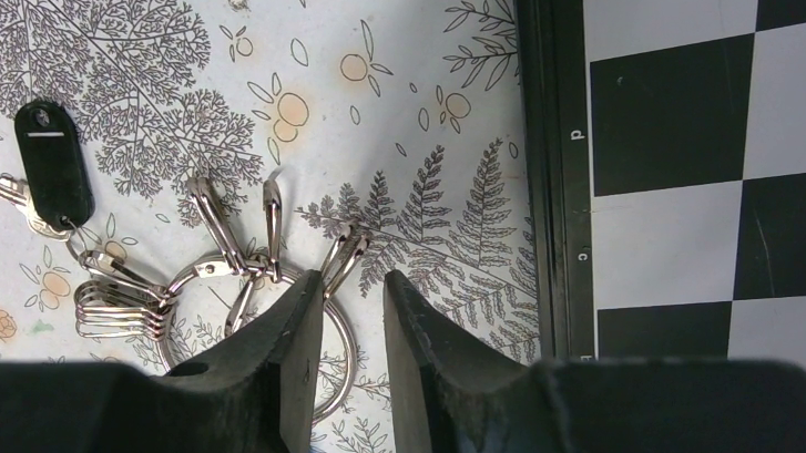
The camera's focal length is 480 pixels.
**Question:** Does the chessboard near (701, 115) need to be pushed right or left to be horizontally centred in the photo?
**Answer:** left

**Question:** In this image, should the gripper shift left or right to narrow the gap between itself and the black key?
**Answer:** left

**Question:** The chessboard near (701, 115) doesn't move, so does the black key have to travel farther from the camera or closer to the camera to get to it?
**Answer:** closer

